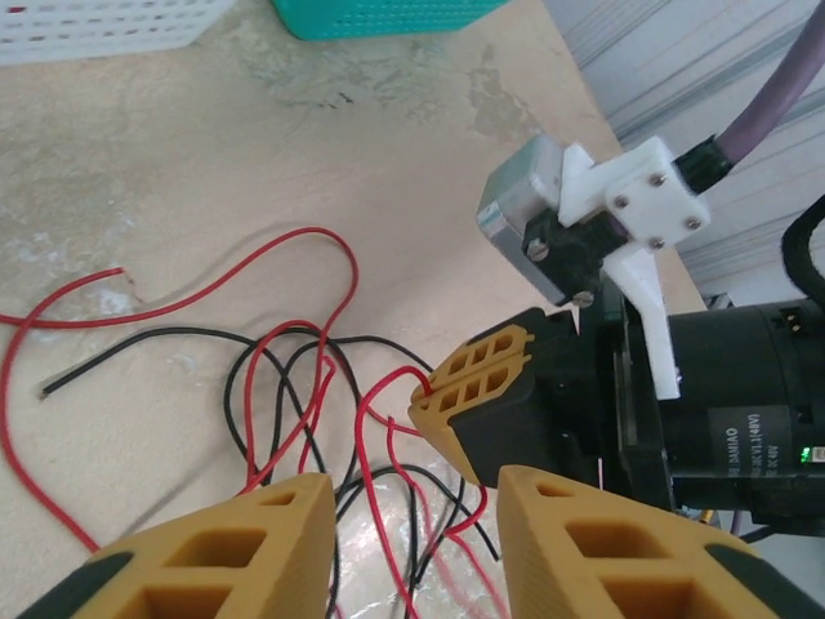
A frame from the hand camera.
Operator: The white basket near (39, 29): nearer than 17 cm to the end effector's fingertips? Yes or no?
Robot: no
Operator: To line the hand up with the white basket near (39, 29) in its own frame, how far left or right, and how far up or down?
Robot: left by 16.0 cm, then up by 8.5 cm
